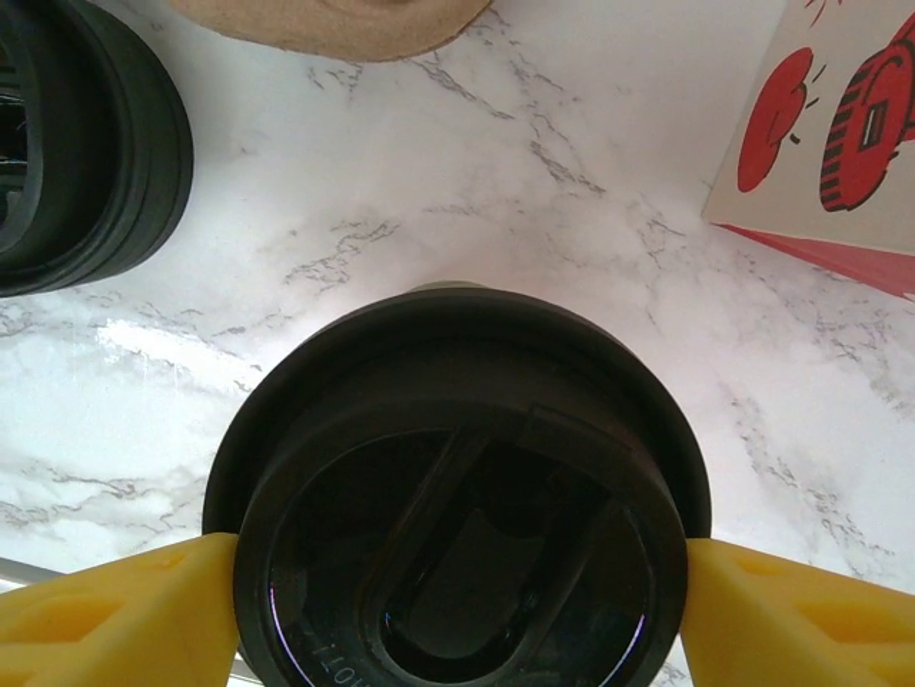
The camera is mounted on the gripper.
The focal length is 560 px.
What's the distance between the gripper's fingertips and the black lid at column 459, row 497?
19 mm

